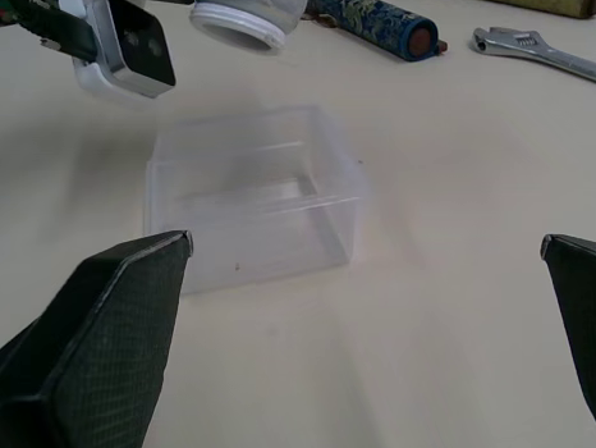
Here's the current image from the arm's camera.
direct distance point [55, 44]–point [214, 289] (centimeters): 13.2
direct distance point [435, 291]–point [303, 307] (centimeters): 6.3
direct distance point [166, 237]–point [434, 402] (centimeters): 13.3
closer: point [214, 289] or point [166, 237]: point [166, 237]
